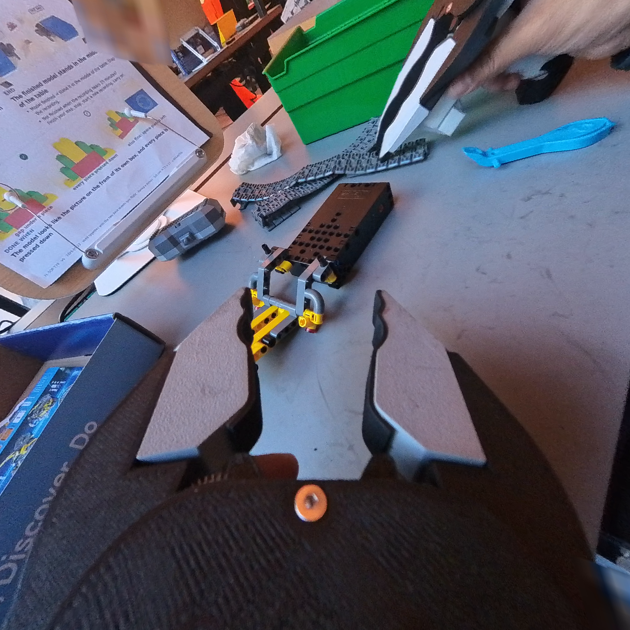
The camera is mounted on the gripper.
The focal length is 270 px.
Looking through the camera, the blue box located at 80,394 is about 0.201m away.
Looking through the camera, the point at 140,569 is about 0.042m away.
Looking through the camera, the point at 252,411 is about 0.073m away.
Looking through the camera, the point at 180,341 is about 0.273m away.
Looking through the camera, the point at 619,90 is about 0.224m away.
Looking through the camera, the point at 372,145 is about 0.320m away.
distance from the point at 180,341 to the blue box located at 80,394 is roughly 0.088m
